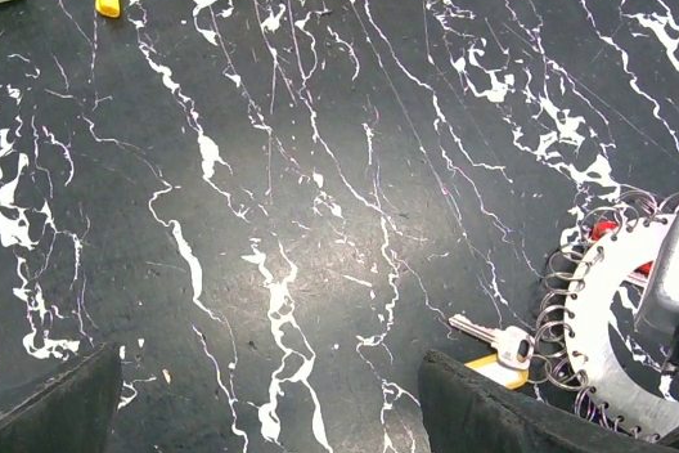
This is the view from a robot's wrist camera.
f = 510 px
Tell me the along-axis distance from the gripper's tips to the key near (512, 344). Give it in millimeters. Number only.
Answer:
88
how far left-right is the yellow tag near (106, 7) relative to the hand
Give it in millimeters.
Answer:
left: 101
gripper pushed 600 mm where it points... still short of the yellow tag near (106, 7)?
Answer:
no
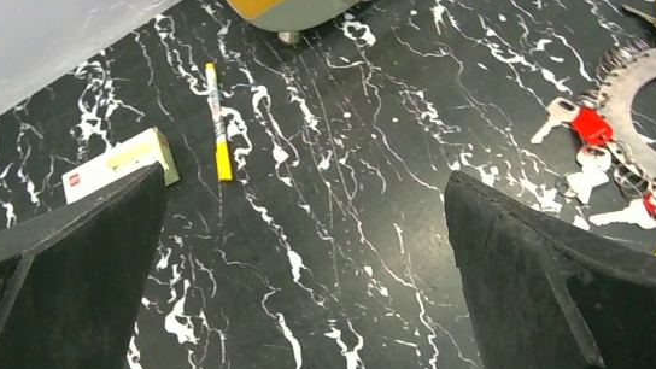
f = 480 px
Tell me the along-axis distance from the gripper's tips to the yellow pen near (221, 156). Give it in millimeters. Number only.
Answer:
205
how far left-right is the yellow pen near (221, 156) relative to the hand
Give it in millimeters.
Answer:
left: 87
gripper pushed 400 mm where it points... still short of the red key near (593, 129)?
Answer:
no
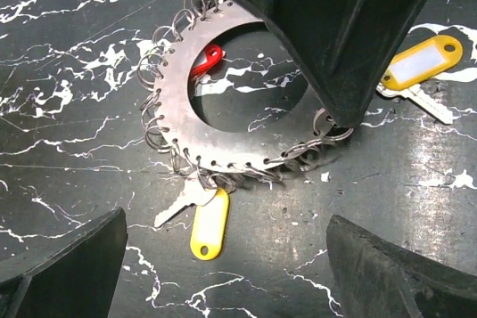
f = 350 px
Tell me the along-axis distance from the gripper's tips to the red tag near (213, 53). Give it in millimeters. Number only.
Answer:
150
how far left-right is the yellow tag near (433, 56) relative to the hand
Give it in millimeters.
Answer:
right: 125
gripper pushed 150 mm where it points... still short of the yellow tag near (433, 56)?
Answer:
no
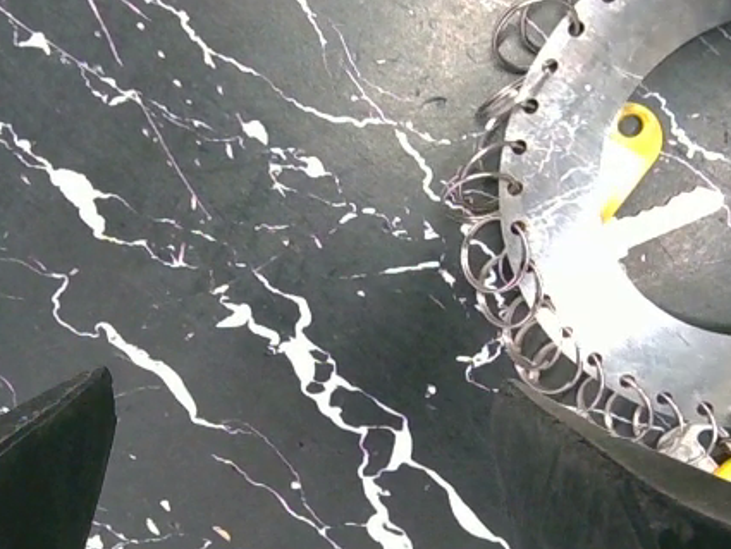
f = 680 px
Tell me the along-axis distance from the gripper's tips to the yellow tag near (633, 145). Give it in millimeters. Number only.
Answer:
74
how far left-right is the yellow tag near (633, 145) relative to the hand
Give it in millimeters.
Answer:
right: 94
